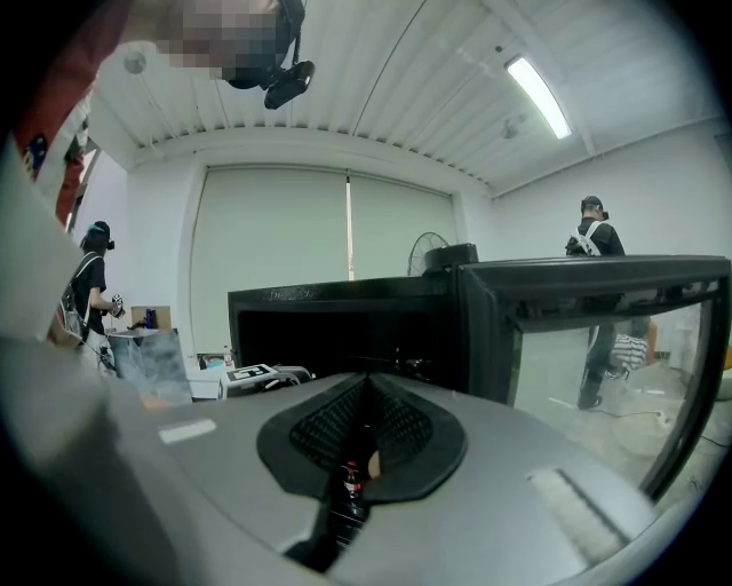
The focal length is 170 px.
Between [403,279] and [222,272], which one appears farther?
[222,272]

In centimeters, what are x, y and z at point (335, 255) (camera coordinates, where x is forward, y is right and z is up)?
(180.8, -33.9, 35.0)

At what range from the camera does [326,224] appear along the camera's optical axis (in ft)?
5.83

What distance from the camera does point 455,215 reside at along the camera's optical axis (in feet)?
7.67

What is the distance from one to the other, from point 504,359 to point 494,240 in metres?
3.20

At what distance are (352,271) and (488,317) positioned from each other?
5.942ft

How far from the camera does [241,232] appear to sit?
1487mm

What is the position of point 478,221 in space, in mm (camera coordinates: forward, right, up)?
(2299, 1720, 1036)

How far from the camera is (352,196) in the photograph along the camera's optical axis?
187.3 centimetres

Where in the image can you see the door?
(594, 333)

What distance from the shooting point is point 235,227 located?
1.46 m

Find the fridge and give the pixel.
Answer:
(342, 321)

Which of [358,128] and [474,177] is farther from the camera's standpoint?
[474,177]

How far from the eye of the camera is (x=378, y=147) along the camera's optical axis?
66.81 inches

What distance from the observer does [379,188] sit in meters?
1.98

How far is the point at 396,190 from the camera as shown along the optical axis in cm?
205.9

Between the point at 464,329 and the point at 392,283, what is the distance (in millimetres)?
80

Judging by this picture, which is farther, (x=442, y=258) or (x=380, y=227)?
(x=380, y=227)

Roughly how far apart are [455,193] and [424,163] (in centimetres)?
72.7
